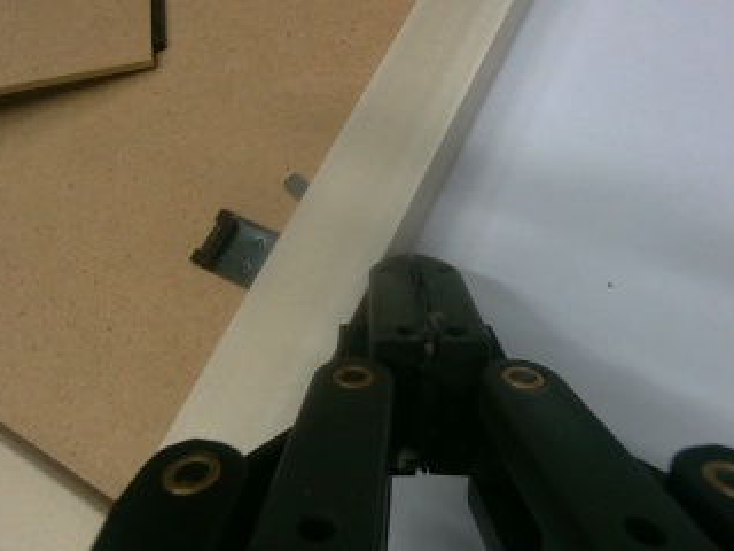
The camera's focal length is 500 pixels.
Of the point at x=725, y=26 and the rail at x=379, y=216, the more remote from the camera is the point at x=725, y=26.
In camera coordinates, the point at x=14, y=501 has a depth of 3.8 inches.
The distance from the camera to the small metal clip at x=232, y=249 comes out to 4.8 inches.
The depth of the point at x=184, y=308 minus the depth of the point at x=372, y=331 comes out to 1.8 inches.
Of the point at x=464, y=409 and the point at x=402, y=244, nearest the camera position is the point at x=464, y=409.
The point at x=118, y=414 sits 4.3 inches from the camera.
